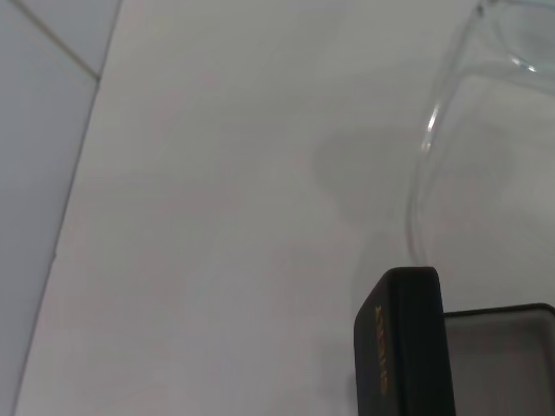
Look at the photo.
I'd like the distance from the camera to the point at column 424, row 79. Looks like 37.5cm.
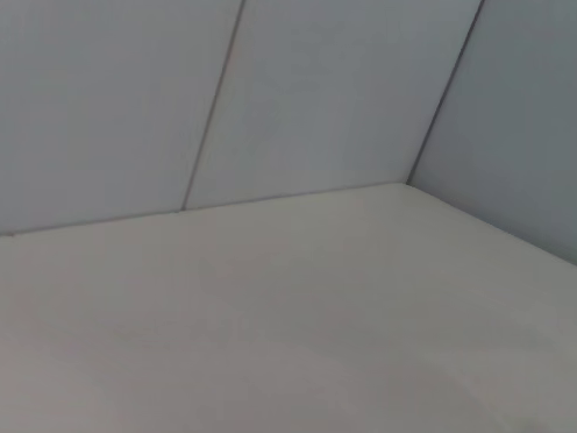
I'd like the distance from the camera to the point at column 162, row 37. Looks like 40.8cm.
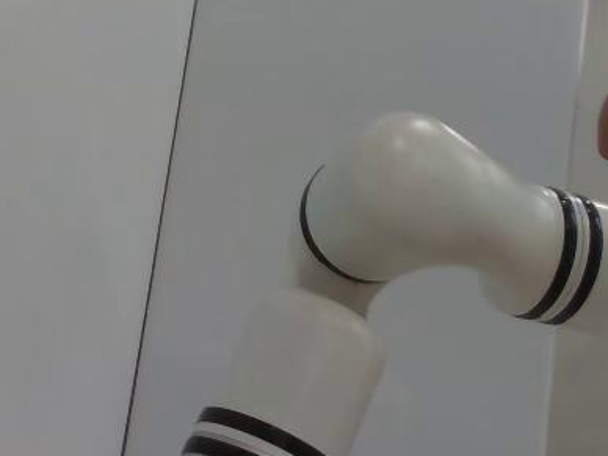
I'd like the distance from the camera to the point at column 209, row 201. Looks like 96.4cm.
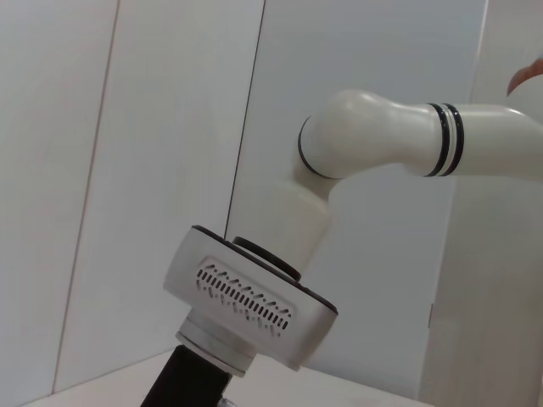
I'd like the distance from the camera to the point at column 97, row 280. Looks like 65.6cm.
